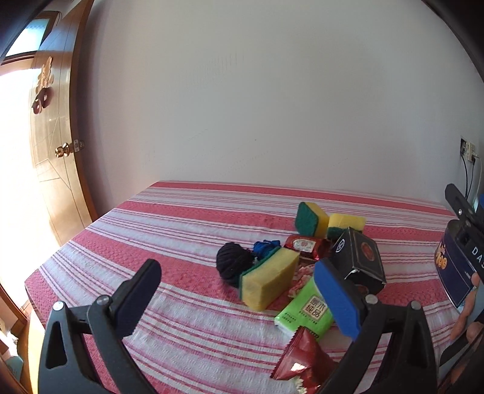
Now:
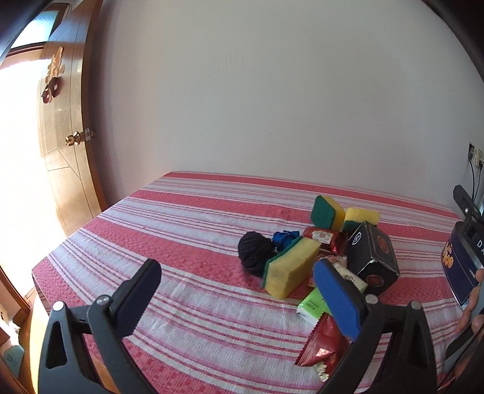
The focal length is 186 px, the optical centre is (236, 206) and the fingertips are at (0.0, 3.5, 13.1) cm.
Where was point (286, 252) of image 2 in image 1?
[261, 264]
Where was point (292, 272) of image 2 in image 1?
[266, 285]
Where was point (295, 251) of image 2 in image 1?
[272, 263]
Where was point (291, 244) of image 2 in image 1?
[268, 255]
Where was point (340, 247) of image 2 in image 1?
[323, 255]
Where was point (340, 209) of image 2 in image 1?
[323, 215]
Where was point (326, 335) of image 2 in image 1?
[301, 350]
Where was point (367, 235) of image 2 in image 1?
[350, 243]
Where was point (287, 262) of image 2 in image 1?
[261, 275]
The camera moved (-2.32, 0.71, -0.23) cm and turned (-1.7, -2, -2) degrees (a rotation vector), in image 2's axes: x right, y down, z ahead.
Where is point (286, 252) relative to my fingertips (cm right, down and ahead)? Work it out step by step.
Match in image 1: (261, 264)
Lens distortion: small
Corrected for the turn = (261, 264) rotated by (1.7, 2, 2) degrees = (265, 259)
Disparity in x = 265 - 286 = -21 px
Pixels from centre = 265 - 236 = 29 px
Depth = (focal length · move right - pixels from centre · move ahead) / disparity = (186 · (-2.32) - 29 · (-0.23)) / (-21) = (-431.52 - (-6.67)) / (-21) = -424.85 / (-21) = 20.2 cm
Right of the camera ≈ 5.7 cm
Down from the camera ≈ 5.2 cm
From the fingertips = (right, down, depth) - fingertips = (5.7, 5.2, 20.2) - (0.0, 3.5, 13.1) = (5.7, 1.7, 7.1) cm
Is that point where the fingertips would close? no
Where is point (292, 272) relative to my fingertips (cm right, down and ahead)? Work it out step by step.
Match in image 1: (266, 285)
Lens distortion: too large to triangulate
Estimated depth ≈ 17.2 cm
Right of the camera ≈ 5.6 cm
Down from the camera ≈ 6.5 cm
From the fingertips = (right, down, depth) - fingertips = (5.6, 6.5, 17.2) - (0.0, 3.5, 13.1) = (5.6, 3.0, 4.1) cm
Is that point where the fingertips would close? no
